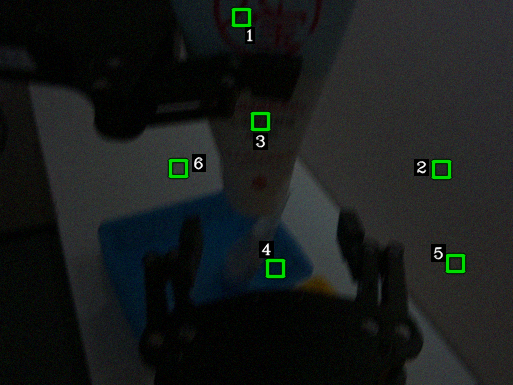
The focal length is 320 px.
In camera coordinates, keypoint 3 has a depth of 5.7 inches.
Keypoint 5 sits 18.6 inches from the camera.
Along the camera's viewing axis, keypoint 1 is 4.8 inches out.
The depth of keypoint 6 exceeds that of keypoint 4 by 4.2 inches.
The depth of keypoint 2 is 18.4 inches.
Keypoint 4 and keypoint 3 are 14.4 inches apart.
